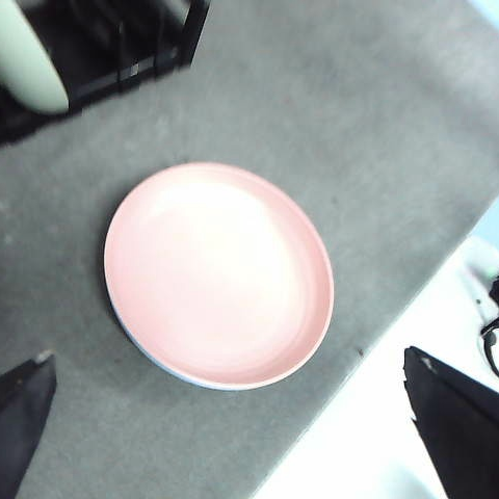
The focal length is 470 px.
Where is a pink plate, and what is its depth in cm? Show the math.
Pixel: (218, 276)
Edges: (132, 190), (304, 362)
Size in the image = √((304 - 132)² + (362 - 190)²) = 243 px
True size ≈ 20.3 cm
Depth = focal length × true size / size in the image = 470 × 20.3 / 243 = 39.3 cm
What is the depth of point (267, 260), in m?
0.443
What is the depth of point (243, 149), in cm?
50.2
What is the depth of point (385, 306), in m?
0.474
